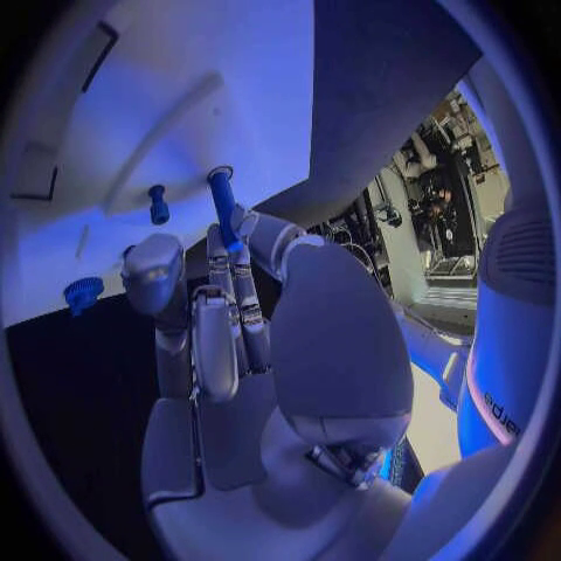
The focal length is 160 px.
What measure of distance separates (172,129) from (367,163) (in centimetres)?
28.1

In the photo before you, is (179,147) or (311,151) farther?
(311,151)

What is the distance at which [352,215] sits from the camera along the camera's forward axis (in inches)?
22.15

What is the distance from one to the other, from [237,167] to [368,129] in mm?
154

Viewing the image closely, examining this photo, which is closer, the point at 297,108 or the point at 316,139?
the point at 297,108

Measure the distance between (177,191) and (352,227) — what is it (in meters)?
0.622

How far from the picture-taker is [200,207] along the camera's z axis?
0.143 metres

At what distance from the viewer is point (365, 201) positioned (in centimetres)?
52.2

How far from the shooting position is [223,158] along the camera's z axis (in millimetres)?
100

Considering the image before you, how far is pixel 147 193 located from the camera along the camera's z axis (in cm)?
8.3

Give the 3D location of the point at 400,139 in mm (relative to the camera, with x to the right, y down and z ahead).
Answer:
(189, -172, 160)

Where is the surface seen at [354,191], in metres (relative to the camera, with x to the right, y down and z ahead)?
(0.199, -0.181, 0.350)

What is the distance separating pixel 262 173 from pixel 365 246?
0.522 meters

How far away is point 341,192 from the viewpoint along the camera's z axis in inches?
12.85

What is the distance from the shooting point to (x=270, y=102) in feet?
0.247

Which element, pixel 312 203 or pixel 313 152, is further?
pixel 312 203

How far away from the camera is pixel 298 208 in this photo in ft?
1.048
